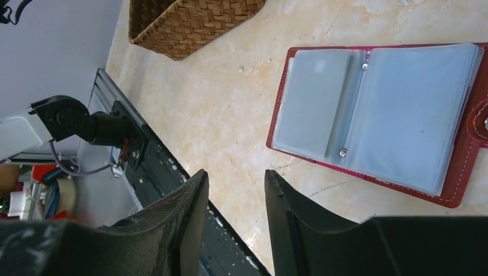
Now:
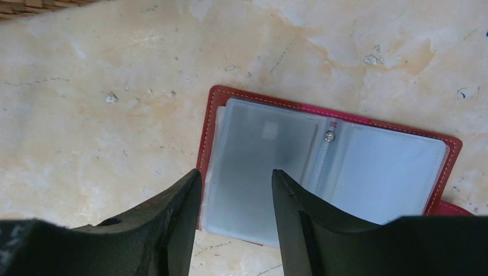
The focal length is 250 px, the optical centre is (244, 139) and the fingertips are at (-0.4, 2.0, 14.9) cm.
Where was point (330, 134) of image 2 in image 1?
[365, 65]
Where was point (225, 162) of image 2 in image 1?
[290, 93]
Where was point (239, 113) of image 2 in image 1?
[300, 59]
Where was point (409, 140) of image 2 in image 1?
[436, 51]
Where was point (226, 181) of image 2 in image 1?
[290, 106]
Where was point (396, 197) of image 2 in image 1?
[427, 106]
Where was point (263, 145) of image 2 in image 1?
[314, 77]
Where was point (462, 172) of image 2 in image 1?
out of view
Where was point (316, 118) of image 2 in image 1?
[351, 51]
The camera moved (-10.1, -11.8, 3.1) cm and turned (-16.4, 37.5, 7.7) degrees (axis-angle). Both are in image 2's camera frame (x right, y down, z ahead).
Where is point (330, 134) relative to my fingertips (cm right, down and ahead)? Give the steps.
Same point in image 1: (365, 65)
Lens distortion: small
Corrected for the turn = (365, 65) rotated by (16.4, -37.5, -7.7) degrees = (179, -21)
Shift in y = -21 - 134 = -155 px
Pixels from centre = -21 - 139 = -160 px
Depth = (focal length * move down - pixels from centre * move ahead) / shift = (250 * (-11.8) - (-160) * 3.1) / (-155) = (-2950 - (-496)) / (-155) = -2454 / (-155) = 15.8 cm
Right of the camera = (x - centre x) * depth / focal length = (330 - 244) * 15.8 / 250 = 5.4 cm
Down from the camera = (y - centre y) * depth / focal length = (134 - 139) * 15.8 / 250 = -0.3 cm
From the fingertips = (right, down, depth) - fingertips = (5.4, -0.3, 15.8) - (-0.4, 2.0, 14.9) = (5.8, -2.3, 0.9) cm
Is that point where the fingertips would close? no
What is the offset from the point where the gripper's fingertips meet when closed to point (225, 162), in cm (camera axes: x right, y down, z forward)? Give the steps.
Same point in image 1: (290, 93)
Lens distortion: small
Corrected for the turn = (290, 93) rotated by (16.4, -37.5, -7.7) degrees = (96, 5)
Shift in y = 5 - 162 = -157 px
Pixels from centre = 5 - 139 = -134 px
Depth = (focal length * move down - pixels from centre * move ahead) / shift = (250 * (-11.8) - (-134) * 3.1) / (-157) = (-2950 - (-415.4)) / (-157) = -2534.6 / (-157) = 16.1 cm
Right of the camera = (x - centre x) * depth / focal length = (225 - 244) * 16.1 / 250 = -1.2 cm
Down from the camera = (y - centre y) * depth / focal length = (162 - 139) * 16.1 / 250 = 1.5 cm
From the fingertips = (right, down, depth) - fingertips = (-1.2, 1.5, 16.1) - (-0.4, 2.0, 14.9) = (-0.8, -0.5, 1.2) cm
Is that point where the fingertips would close? maybe
